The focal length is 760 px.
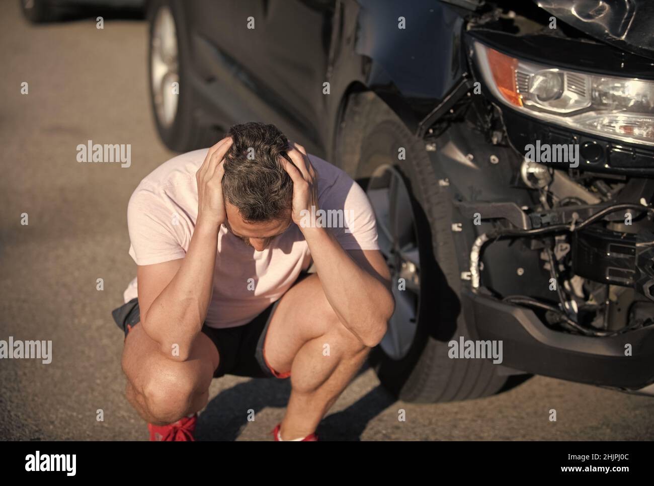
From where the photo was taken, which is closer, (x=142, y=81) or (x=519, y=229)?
(x=519, y=229)

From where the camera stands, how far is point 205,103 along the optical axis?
450cm

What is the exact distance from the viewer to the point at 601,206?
95.1 inches

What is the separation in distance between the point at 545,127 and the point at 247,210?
93cm

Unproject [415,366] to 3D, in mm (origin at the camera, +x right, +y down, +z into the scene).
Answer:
(340, 475, 2939)

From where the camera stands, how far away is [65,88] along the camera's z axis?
6828 millimetres

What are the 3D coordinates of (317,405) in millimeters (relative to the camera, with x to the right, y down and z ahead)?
(-33, 568, 2676)

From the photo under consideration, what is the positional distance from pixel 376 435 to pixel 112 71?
5484 millimetres

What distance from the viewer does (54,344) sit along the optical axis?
3400 millimetres

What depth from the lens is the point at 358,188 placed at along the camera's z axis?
8.54ft

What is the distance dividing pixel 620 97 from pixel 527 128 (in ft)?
0.90

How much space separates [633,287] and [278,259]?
114 cm

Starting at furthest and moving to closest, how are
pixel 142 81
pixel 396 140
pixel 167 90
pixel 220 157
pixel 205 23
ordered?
pixel 142 81 > pixel 167 90 > pixel 205 23 > pixel 396 140 > pixel 220 157

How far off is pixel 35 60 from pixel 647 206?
677 cm

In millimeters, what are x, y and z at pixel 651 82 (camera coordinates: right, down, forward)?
(932, -462, 2195)

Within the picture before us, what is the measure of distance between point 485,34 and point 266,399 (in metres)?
1.65

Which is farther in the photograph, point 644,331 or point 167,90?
point 167,90

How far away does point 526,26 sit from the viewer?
108 inches

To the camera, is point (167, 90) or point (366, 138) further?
point (167, 90)

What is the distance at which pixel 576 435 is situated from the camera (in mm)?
2930

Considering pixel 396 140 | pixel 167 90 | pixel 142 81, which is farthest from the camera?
pixel 142 81

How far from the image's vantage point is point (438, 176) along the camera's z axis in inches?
106

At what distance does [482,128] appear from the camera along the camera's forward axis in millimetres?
2625
